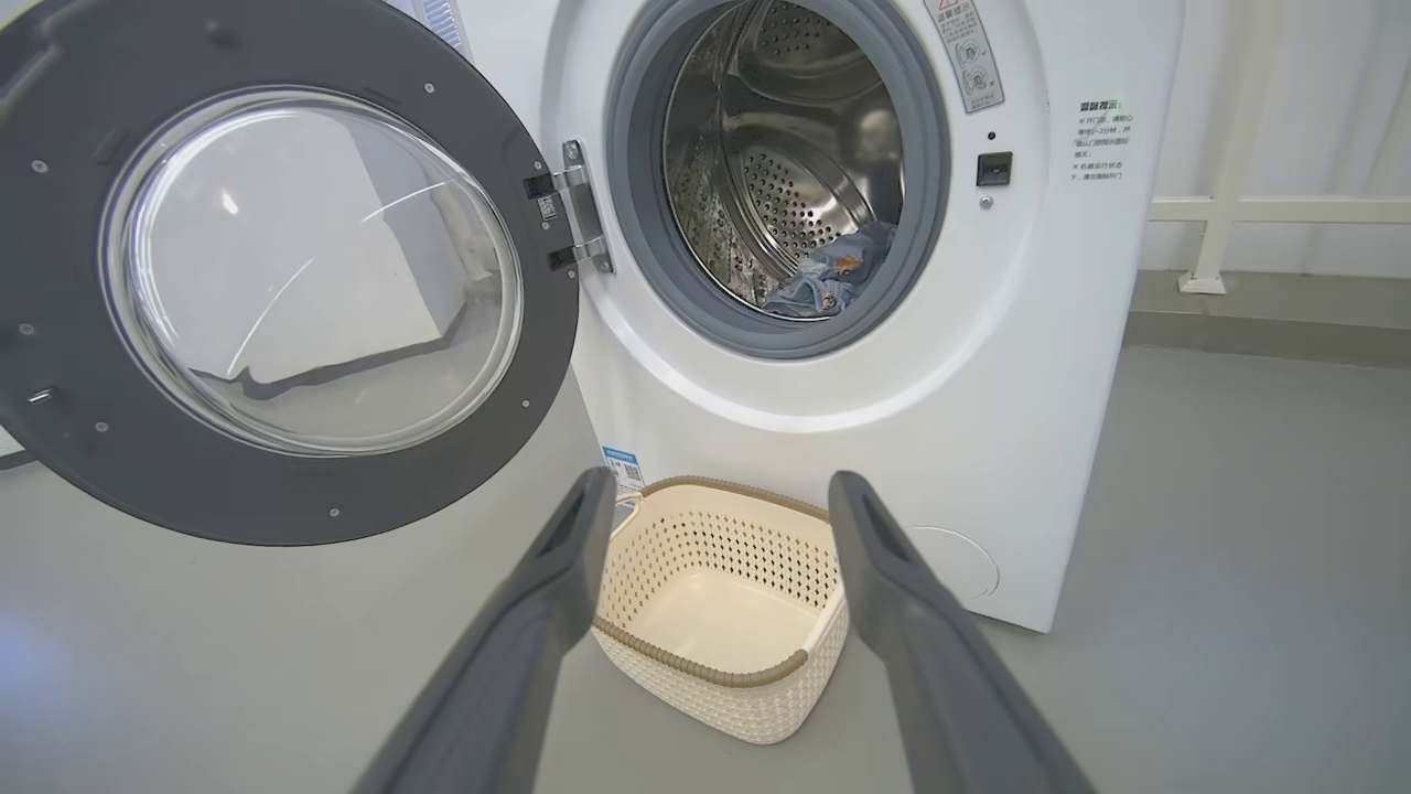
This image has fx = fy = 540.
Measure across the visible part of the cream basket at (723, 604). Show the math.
Physical span ≈ 22.4 cm
Edge pixels: (694, 718), (753, 489)
Apparent span = √((753 − 694)² + (718 − 489)²) = 236 px
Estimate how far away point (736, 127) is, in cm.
70.3
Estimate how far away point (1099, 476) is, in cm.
66.8
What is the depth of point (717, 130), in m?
0.695
